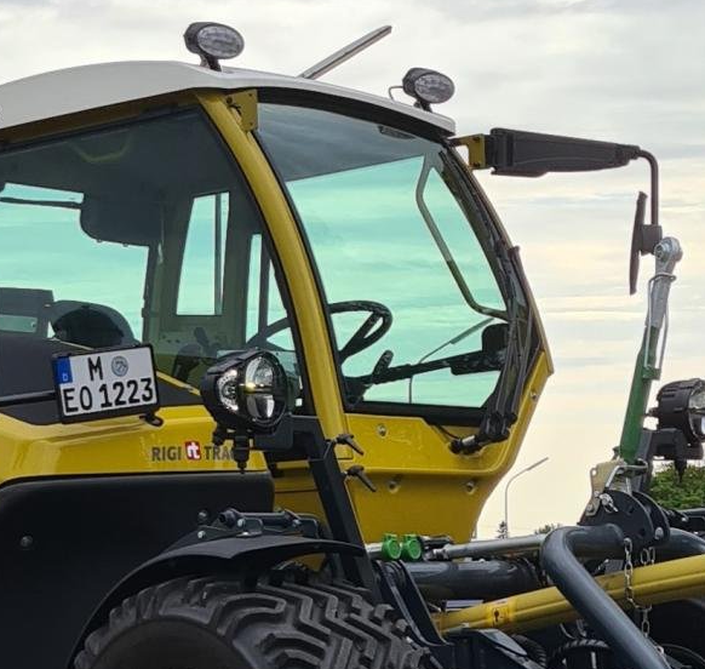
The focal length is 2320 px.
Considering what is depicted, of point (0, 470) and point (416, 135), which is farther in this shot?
point (416, 135)

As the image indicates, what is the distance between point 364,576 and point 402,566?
0.30 metres

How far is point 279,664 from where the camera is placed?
19.2 feet

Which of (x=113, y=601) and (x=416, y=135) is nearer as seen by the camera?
(x=113, y=601)

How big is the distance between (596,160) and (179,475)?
210 cm

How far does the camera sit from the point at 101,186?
770 cm

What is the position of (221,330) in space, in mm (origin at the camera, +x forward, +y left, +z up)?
(7259, 413, 13)

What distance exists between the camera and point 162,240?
7.46m

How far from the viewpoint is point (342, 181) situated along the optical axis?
750 cm

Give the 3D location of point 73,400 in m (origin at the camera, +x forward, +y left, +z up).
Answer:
(6.59, 0.80, -0.19)

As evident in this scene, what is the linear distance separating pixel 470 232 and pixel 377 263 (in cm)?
56

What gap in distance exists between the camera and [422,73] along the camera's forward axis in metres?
8.06

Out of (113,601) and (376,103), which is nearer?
(113,601)

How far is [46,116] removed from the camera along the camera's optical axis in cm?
781

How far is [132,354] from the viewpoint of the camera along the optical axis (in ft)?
21.5

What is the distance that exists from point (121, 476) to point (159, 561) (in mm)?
505

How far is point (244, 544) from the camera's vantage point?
6.12 metres

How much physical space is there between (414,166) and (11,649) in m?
2.15

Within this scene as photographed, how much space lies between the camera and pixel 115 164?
25.1ft

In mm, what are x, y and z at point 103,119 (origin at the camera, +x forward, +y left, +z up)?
(7661, 825, 713)

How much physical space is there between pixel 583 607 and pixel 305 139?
1851mm
